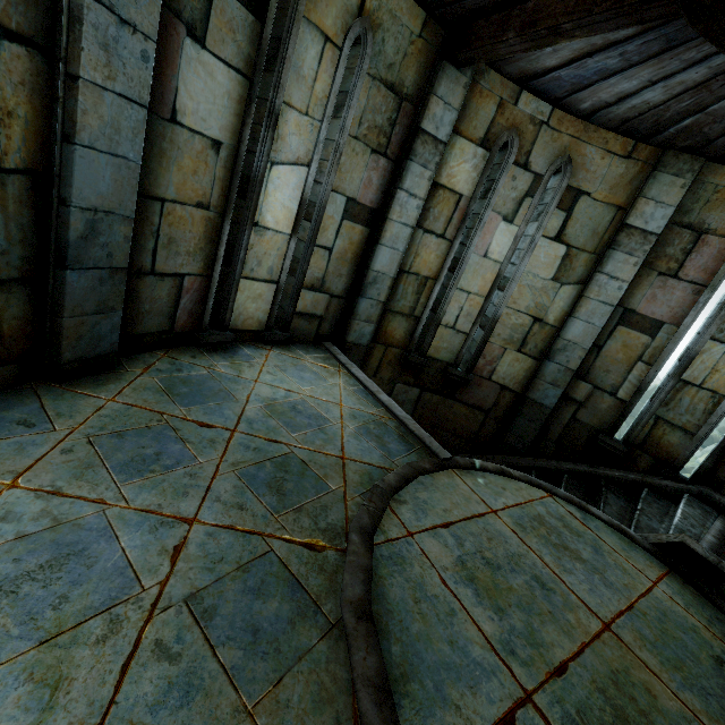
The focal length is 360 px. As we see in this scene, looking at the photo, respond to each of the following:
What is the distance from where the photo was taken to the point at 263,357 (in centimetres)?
442

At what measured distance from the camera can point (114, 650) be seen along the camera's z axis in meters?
1.45

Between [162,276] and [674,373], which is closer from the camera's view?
[162,276]

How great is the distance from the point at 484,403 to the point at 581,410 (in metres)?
1.54

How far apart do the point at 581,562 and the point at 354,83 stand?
16.9 feet

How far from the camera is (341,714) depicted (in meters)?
1.52

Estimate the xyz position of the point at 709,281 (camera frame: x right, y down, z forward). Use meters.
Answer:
(4.85, -1.13, 5.06)

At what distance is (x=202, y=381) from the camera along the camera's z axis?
3465 mm

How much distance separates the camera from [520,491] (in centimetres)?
368

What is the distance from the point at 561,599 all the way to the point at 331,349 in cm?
380

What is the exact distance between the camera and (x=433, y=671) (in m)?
1.80

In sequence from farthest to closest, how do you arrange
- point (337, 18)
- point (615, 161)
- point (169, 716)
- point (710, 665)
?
1. point (615, 161)
2. point (337, 18)
3. point (710, 665)
4. point (169, 716)

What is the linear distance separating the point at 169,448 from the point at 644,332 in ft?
21.2

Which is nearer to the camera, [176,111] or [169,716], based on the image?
[169,716]

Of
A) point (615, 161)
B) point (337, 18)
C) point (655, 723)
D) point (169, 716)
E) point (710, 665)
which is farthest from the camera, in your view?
point (615, 161)

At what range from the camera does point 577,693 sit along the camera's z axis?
1.96 meters

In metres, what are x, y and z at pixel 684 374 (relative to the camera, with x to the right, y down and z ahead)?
(4.71, 0.17, 5.29)

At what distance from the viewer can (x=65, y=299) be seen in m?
2.51

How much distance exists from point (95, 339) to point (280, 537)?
2137 millimetres

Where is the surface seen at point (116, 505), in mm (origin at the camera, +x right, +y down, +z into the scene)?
(-1367, 795, 2012)

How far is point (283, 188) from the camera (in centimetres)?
401

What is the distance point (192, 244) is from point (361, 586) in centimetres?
323

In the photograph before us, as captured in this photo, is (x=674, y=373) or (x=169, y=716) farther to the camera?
(x=674, y=373)
